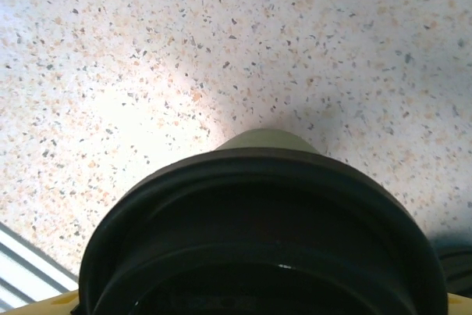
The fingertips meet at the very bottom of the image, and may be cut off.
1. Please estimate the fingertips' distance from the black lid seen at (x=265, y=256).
1.8in
